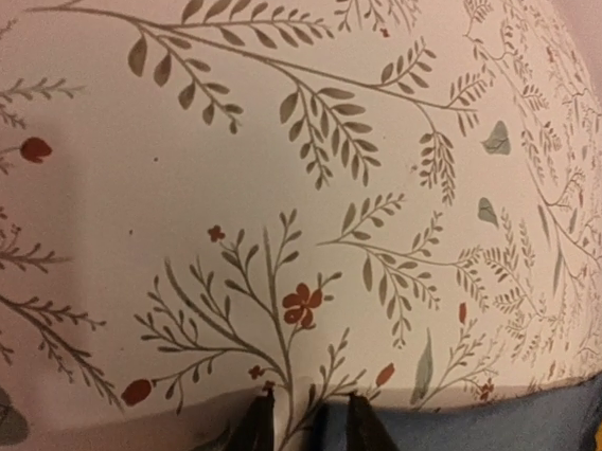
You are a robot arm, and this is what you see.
Report the point-to-point distance between the spot at (496, 12) and the spot at (390, 386). (Unit: inches) Return JSON.
Answer: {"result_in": 8.2}
how far the spot at (360, 192) from the spot at (526, 349)
(Unit: inches) Return JSON.
Answer: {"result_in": 6.9}
How far apart, point to point, are the spot at (205, 237) and the spot at (84, 232)? (Unit: inches) Return JSON.
Answer: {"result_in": 1.2}
For this image, determine the depth of the spot at (216, 280). (Unit: inches) Return JSON.
Answer: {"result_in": 3.5}
Distance of the spot at (526, 349) from the lens? (Unit: inches) Return JSON.
Answer: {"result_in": 7.6}
